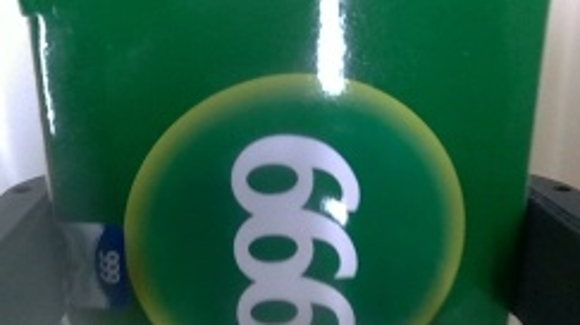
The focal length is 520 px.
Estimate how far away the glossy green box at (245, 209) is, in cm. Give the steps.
Actual size ≈ 7.2 cm
Edges: (60, 217), (523, 199)
Apparent size = sqrt((523 - 60)^2 + (217 - 199)^2) = 463 px
Distance = focal length * actual size / apparent size = 520 * 7.2 / 463 = 8.1 cm
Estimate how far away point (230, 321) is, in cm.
8.2
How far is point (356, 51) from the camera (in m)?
0.073
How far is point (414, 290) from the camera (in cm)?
8.2
